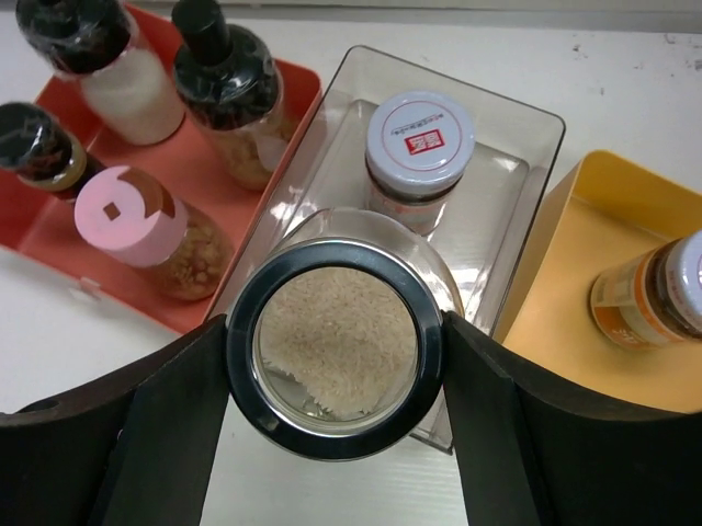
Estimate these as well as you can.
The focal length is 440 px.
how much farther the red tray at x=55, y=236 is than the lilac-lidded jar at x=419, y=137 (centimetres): 8.9
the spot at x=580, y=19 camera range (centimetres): 38.1
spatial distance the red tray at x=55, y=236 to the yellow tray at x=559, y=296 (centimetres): 38.2
